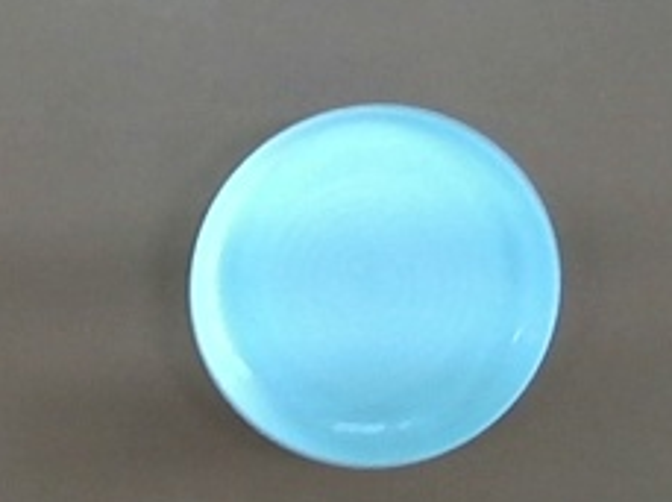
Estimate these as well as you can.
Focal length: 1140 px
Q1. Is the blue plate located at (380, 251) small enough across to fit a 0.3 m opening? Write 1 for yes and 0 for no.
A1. 1

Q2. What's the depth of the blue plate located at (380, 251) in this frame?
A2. 0.579 m

